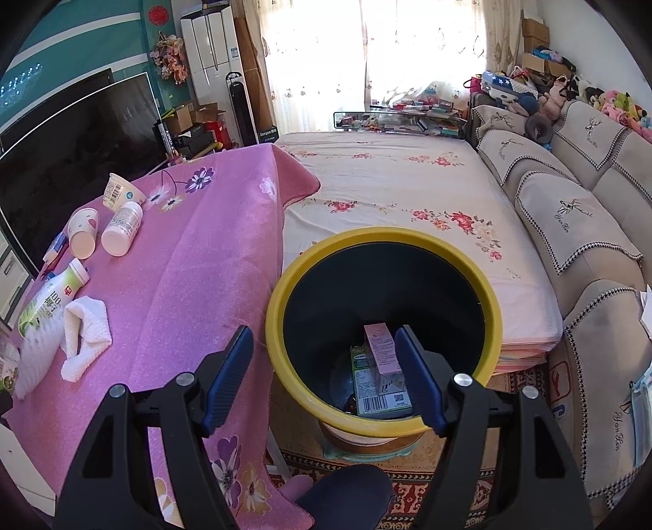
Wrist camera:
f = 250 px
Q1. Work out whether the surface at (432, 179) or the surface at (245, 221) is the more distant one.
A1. surface at (432, 179)

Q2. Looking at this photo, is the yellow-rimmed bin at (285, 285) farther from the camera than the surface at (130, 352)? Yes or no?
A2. Yes

